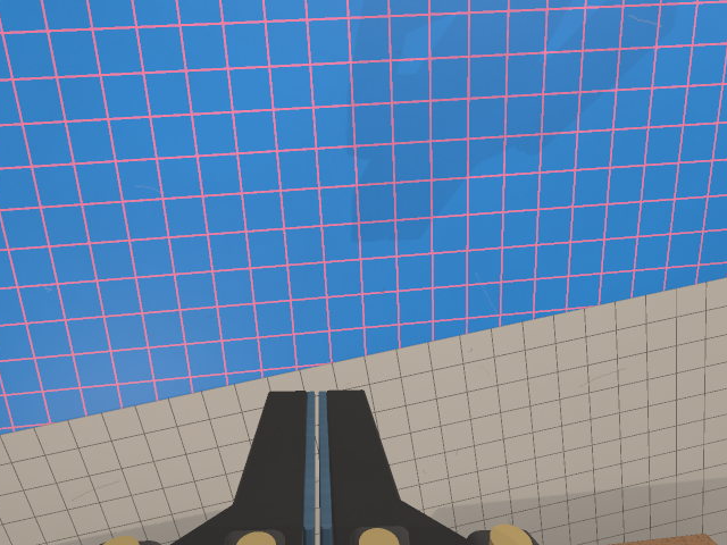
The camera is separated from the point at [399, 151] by 5.3 in.
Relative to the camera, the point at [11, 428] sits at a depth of 5.4 in.
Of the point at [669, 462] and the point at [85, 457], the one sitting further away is the point at [669, 462].
